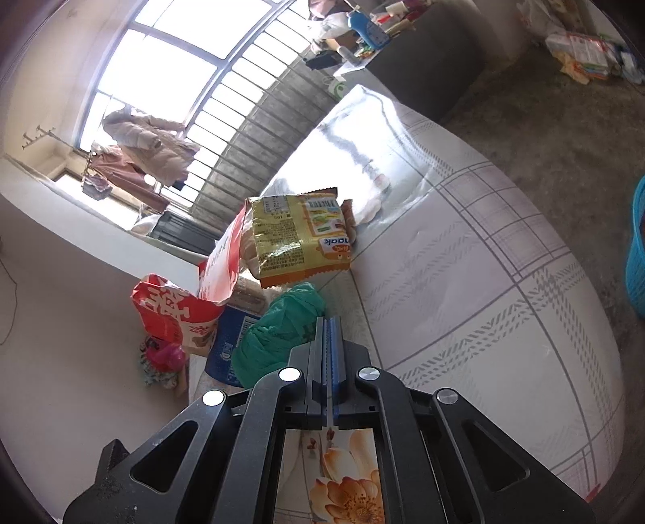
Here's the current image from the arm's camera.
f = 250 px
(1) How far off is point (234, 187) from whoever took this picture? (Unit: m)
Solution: 2.324 m
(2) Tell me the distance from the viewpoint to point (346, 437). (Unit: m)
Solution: 0.146 m
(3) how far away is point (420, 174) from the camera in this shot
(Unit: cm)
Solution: 19.4 cm
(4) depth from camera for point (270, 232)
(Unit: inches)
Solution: 8.1 in
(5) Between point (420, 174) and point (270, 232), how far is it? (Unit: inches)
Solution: 5.4 in
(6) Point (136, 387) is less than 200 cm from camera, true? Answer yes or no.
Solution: yes
